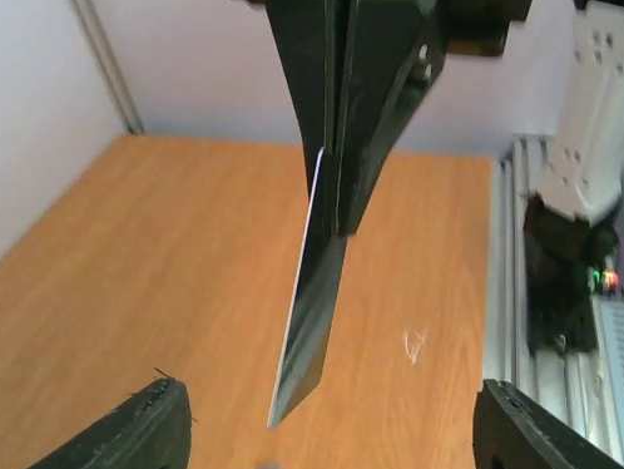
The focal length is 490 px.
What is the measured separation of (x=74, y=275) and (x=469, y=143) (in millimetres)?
651

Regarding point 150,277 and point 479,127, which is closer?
point 150,277

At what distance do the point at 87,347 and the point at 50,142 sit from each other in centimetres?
39.5

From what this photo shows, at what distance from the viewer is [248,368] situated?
55.5 centimetres

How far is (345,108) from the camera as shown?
147 millimetres

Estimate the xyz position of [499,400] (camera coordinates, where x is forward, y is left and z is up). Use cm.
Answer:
(8.6, -3.3, -3.0)

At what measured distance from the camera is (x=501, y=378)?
1.669 feet

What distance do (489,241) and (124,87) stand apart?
71.5cm

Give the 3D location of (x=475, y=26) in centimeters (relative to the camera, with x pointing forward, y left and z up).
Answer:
(16.4, -5.5, 7.0)

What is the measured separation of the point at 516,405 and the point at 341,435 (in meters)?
0.440

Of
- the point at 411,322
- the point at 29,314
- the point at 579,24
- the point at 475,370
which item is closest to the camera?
the point at 579,24

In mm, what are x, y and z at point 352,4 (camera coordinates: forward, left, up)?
(137, -11, 65)

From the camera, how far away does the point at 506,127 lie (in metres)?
0.791

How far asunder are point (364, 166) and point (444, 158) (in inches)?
26.49

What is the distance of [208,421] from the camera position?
51.5 cm

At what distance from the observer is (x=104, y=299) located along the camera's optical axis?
655 millimetres

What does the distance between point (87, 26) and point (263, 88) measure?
318mm

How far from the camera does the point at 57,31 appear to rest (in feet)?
2.628

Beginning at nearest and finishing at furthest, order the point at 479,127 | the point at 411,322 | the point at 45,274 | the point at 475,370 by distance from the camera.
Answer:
1. the point at 475,370
2. the point at 411,322
3. the point at 45,274
4. the point at 479,127

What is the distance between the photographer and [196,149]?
0.889 meters

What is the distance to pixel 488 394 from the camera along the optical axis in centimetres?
9.0

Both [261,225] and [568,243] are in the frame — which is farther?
[261,225]

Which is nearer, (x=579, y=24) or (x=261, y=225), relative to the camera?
(x=579, y=24)
